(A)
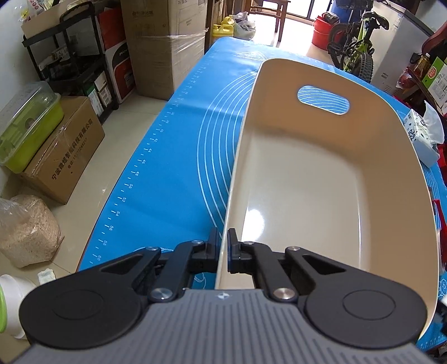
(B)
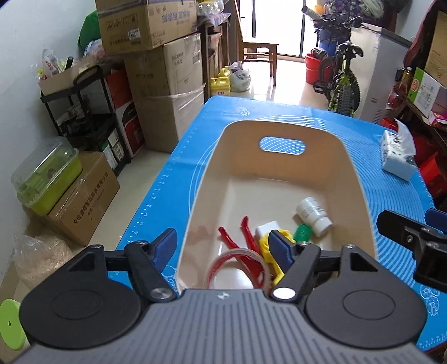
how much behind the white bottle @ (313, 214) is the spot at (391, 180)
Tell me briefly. By about 8.7 centimetres.
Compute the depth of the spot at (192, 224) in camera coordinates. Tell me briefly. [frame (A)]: 22.9 centimetres, roughly.
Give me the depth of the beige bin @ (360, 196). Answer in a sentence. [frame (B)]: It's 22.3 centimetres away.
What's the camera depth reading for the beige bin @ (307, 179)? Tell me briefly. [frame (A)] About 27.0 centimetres.
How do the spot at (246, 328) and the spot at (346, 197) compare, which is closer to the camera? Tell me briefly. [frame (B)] The spot at (246, 328), I think.
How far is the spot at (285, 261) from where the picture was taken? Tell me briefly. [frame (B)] Roughly 10.3 centimetres from the viewpoint.
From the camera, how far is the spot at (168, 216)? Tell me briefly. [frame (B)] 35.0 centimetres, roughly.
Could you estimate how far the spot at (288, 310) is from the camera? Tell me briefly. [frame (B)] 5.0 centimetres from the camera.
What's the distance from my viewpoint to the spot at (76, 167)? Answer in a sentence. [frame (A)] That's 69.1 centimetres.
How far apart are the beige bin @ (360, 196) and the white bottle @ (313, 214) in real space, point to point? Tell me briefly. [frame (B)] Roughly 8.8 centimetres.
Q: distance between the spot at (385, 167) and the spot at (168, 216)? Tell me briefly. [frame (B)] Approximately 51.1 centimetres.
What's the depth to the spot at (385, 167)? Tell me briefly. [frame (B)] 40.1 centimetres, roughly.
